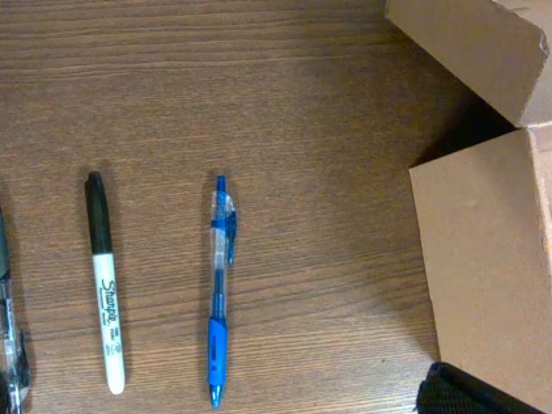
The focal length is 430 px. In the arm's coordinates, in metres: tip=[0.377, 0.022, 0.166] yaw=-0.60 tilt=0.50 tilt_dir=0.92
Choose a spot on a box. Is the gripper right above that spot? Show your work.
Box: pixel (526, 201)
Going straight down, the gripper lands at: (211, 302)
Gap right in the picture ≈ 0.137 m
Gap up in the picture ≈ 0.054 m
Picture right, in the arm's axes = (cos(yaw), sin(yaw)) = (cos(-0.60), sin(-0.60)) = (0.825, -0.565)
Picture up, in the arm's axes = (-sin(yaw), cos(yaw)) = (0.565, 0.825)
Move = gap right · picture right + gap up · picture up = 0.137 · (0.825, -0.565) + 0.054 · (0.565, 0.825) = (0.144, -0.033) m
New position = tip + move = (0.377, 0.022) + (0.144, -0.033) = (0.521, -0.011) m
Distance to move = √(0.144² + (-0.033)²) = 0.148 m
Lined up (within 0.02 m)? 0.148 ≥ 0.02, so no
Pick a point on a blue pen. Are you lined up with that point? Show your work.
Blue pen: pixel (224, 215)
Going straight down, the gripper lands at: (211, 302)
Gap right in the picture ≈ 0.007 m
Gap up in the picture ≈ 0.053 m
Picture right, in the arm's axes = (cos(yaw), sin(yaw)) = (cos(-0.60), sin(-0.60)) = (0.825, -0.565)
Picture up, in the arm's axes = (-sin(yaw), cos(yaw)) = (0.565, 0.825)
Move = gap right · picture right + gap up · picture up = 0.007 · (0.825, -0.565) + 0.053 · (0.565, 0.825) = (0.036, 0.040) m
New position = tip + move = (0.377, 0.022) + (0.036, 0.040) = (0.413, 0.062) m
Distance to move = √(0.036² + 0.040²) = 0.054 m
Lined up (within 0.02 m)? 0.054 ≥ 0.02, so no
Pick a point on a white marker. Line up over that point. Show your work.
White marker: pixel (96, 198)
Going straight down, the gripper lands at: (211, 302)
Gap right in the picture ≈ -0.071 m
Gap up in the picture ≈ 0.063 m
Picture right, in the arm's axes = (cos(yaw), sin(yaw)) = (cos(-0.60), sin(-0.60)) = (0.825, -0.565)
Picture up, in the arm's axes = (-sin(yaw), cos(yaw)) = (0.565, 0.825)
Move = gap right · picture right + gap up · picture up = -0.071 · (0.825, -0.565) + 0.063 · (0.565, 0.825) = (-0.023, 0.092) m
New position = tip + move = (0.377, 0.022) + (-0.023, 0.092) = (0.354, 0.114) m
Distance to move = √((-0.023)² + 0.092²) = 0.095 m
Lined up already (within 0.02 m)? 0.095 ≥ 0.02, so no
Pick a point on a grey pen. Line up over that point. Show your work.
Grey pen: pixel (12, 339)
Going straight down, the gripper lands at: (211, 302)
Gap right in the picture ≈ -0.122 m
Gap up in the picture ≈ -0.023 m
Picture right, in the arm's axes = (cos(yaw), sin(yaw)) = (cos(-0.60), sin(-0.60)) = (0.825, -0.565)
Picture up, in the arm's axes = (-sin(yaw), cos(yaw)) = (0.565, 0.825)
Move = gap right · picture right + gap up · picture up = -0.122 · (0.825, -0.565) + (-0.023) · (0.565, 0.825) = (-0.114, 0.050) m
New position = tip + move = (0.377, 0.022) + (-0.114, 0.050) = (0.263, 0.072) m
Distance to move = √((-0.114)² + 0.050²) = 0.124 m
Lined up already (within 0.02 m)? 0.124 ≥ 0.02, so no
